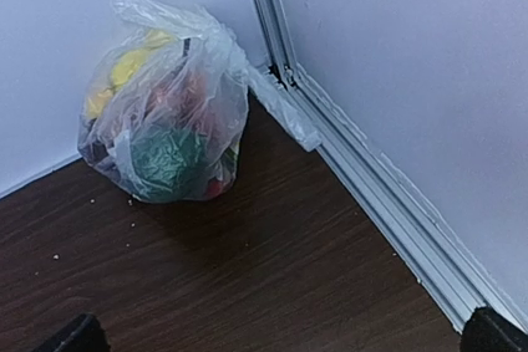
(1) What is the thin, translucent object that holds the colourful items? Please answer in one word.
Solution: Bag
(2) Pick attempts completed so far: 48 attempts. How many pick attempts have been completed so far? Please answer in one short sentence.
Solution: A total of 48 pick attempts have been completed so far.
(3) Does the spot located at (x=204, y=36) appear on the right-hand side relative to the gripper?
Solution: nope
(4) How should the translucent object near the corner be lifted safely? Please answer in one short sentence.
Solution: It should be grasped firmly by its gathered top and lifted slowly to avoid tearing the thin plastic.
(5) How far is it, along the gripper's heading, from the fingertips to the spot located at (x=204, y=36)?
Solution: about 378 millimetres
(6) Please report the left/right offset of the spot located at (x=168, y=157) from the gripper.
Solution: left 95 millimetres
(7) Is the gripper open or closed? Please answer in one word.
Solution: Open
